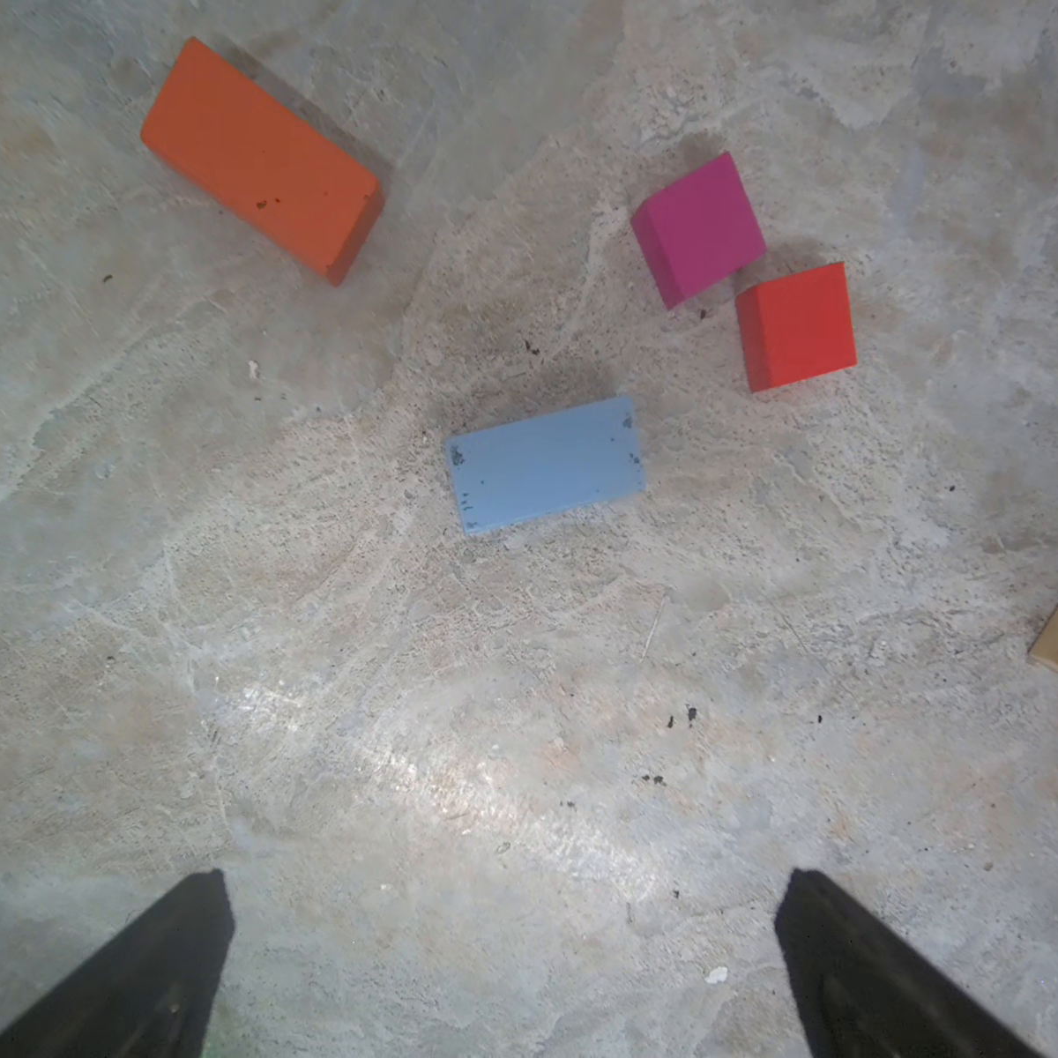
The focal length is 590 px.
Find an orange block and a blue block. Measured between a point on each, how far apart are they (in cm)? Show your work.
Orange block: at (219, 126), depth ≈ 16.5 cm
Blue block: at (531, 468), depth ≈ 18.6 cm
Difference across the image ≈ 12.3 cm
Depth difference = 18.6 − 16.5 = 2.1 cm
Total distance = √(difference across the image² + depth difference²) = √(12.3² + 2.1²) = 12.5 cm
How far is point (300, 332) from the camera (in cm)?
18.9
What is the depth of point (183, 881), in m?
0.208
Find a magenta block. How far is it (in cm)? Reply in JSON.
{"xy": [696, 222], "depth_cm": 17.8}
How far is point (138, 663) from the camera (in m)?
0.199
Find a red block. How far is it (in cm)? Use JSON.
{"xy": [795, 314], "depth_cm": 18.5}
